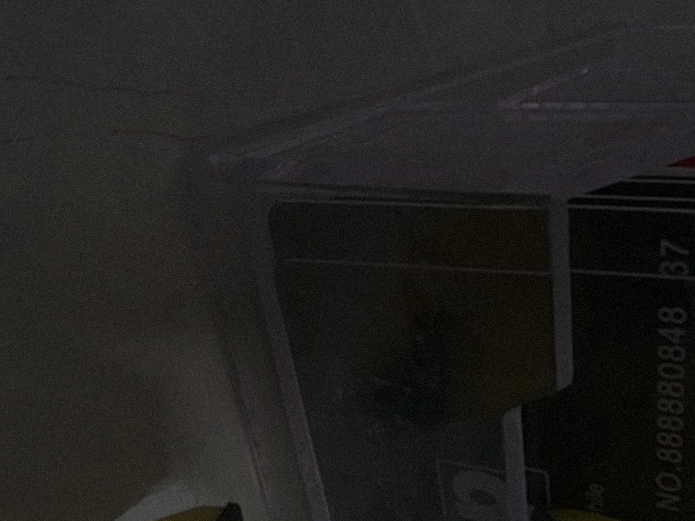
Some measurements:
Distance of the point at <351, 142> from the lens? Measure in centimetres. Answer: about 9.6 centimetres
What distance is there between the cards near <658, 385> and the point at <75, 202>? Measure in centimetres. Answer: about 6.9 centimetres
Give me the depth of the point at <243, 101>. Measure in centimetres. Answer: about 9.3 centimetres
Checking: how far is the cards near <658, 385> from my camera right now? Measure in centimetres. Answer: about 7.2 centimetres
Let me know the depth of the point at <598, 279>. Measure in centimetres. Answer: about 7.1 centimetres
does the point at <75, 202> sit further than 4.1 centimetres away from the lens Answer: yes
